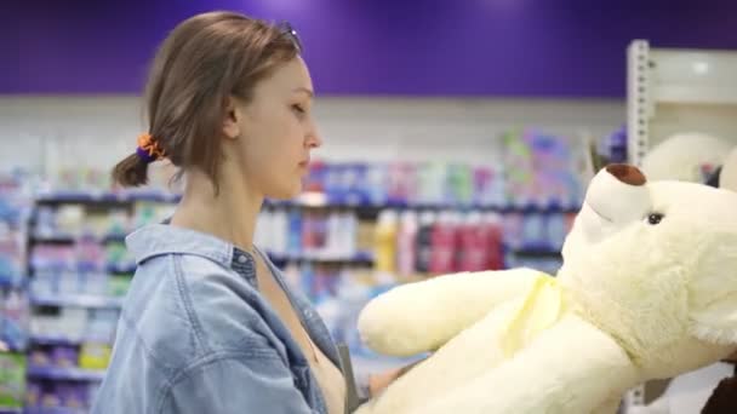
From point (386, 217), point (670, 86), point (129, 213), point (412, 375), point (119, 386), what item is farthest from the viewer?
point (129, 213)

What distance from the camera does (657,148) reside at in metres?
1.72

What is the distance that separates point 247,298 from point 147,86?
372 mm

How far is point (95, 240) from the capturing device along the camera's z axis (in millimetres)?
5020

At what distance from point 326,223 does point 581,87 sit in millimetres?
1832

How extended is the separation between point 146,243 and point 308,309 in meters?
0.35

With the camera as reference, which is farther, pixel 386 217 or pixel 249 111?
pixel 386 217

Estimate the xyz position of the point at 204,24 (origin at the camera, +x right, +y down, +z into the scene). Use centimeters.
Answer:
(-23, -26, 102)

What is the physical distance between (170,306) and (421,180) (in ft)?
12.2

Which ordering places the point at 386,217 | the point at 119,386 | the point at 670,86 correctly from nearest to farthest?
the point at 119,386 → the point at 670,86 → the point at 386,217

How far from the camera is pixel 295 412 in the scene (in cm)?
90

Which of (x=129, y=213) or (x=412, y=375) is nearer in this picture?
(x=412, y=375)

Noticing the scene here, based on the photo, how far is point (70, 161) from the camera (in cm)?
517

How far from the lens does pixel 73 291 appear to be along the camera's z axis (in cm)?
504

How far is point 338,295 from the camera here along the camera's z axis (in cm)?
450

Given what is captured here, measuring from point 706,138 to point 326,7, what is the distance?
349 cm

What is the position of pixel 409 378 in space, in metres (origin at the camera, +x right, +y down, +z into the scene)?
(0.06, 0.27, 1.14)

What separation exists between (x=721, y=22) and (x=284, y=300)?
4166mm

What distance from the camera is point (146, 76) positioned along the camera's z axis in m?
1.11

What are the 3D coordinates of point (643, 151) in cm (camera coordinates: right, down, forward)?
(67, -14, 177)

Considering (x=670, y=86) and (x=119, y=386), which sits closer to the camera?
(x=119, y=386)

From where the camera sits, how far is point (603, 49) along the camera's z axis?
454cm

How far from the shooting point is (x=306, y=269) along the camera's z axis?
15.4ft
